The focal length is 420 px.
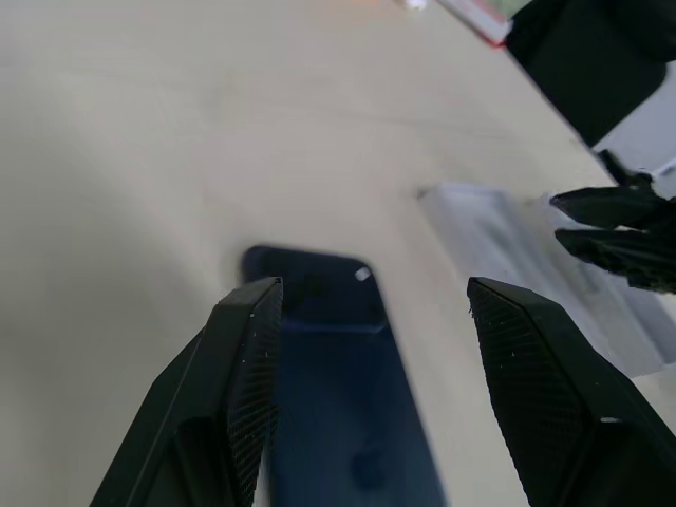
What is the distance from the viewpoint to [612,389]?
62 mm

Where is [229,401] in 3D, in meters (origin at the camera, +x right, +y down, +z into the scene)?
(-0.016, 0.022, 0.062)

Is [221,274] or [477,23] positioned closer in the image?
[221,274]

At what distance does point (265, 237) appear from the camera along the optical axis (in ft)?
0.663

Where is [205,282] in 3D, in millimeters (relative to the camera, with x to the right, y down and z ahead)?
(-55, 11, 171)

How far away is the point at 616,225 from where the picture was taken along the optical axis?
0.238 m

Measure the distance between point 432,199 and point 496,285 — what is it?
0.223 metres

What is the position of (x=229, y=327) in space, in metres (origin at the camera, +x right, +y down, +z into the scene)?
(-0.019, 0.013, 0.073)

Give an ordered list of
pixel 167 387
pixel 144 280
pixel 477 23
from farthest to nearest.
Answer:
pixel 477 23 → pixel 144 280 → pixel 167 387

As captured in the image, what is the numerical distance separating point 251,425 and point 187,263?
11.4 cm

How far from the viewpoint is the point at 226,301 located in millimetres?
80

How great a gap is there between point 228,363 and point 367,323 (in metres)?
0.142

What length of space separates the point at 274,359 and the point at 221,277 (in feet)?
0.314

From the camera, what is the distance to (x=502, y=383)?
0.083 metres

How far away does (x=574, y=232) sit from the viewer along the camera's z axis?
25.4 centimetres

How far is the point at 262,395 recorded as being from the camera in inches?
3.06

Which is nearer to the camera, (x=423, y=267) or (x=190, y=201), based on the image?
(x=190, y=201)

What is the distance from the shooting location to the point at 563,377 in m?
0.063

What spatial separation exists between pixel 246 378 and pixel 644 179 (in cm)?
27.8

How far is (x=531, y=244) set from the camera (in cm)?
35.8

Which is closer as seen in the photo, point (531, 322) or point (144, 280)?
point (531, 322)

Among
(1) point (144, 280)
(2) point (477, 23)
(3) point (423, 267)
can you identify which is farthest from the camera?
(2) point (477, 23)

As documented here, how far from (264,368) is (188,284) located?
99mm
